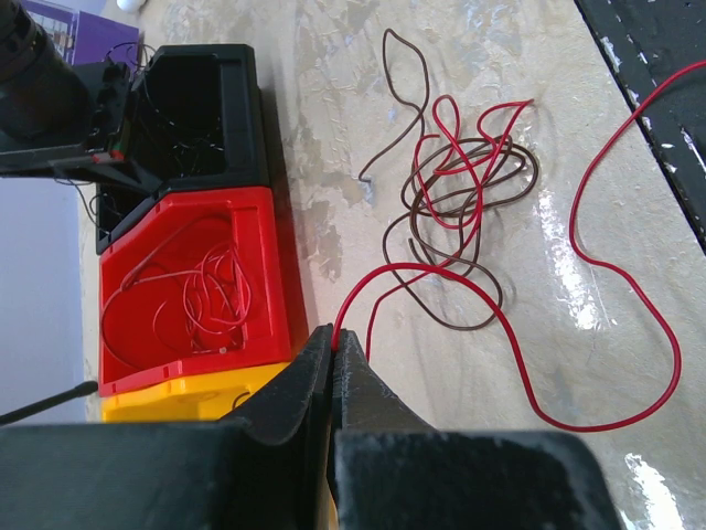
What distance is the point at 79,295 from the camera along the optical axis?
0.673 metres

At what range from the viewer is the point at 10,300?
61.1 cm

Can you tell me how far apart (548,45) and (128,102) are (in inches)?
10.08

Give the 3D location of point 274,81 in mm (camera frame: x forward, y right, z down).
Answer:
(351, -70, -153)

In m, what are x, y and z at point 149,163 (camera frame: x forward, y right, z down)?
(0.305, -0.150, -0.075)

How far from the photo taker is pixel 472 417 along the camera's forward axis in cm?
21.5

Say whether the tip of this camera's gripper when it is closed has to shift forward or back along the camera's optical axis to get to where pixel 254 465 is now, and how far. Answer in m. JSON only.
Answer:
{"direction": "back", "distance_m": 0.106}

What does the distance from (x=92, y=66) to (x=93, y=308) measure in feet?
1.406

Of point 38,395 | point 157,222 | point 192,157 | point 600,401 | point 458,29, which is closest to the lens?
point 600,401

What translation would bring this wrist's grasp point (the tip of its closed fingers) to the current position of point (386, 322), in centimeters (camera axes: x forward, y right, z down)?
(10.7, 2.4, 0.8)

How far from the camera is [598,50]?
188 millimetres

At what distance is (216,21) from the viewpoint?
42.4 centimetres

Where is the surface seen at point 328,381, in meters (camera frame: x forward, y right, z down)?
(0.098, -0.007, 0.026)

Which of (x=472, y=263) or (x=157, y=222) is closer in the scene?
(x=472, y=263)

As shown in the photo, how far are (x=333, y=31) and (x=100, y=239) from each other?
259mm

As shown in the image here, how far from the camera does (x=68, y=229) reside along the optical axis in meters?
0.699

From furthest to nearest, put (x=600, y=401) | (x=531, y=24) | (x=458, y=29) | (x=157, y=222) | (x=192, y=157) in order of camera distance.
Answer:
(x=192, y=157) > (x=157, y=222) > (x=458, y=29) > (x=531, y=24) > (x=600, y=401)

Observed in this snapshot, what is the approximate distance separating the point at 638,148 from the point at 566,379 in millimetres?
101

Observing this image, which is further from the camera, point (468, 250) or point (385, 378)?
point (385, 378)

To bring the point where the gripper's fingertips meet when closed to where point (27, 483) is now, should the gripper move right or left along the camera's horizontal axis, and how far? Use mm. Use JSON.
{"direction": "left", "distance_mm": 16}

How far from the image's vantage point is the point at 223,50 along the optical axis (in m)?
0.322

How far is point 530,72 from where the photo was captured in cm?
20.8

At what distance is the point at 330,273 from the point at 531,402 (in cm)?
14.8

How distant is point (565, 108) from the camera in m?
0.196

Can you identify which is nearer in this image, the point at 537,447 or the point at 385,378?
the point at 537,447

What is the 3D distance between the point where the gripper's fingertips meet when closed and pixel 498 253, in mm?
105

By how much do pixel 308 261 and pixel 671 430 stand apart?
222 mm
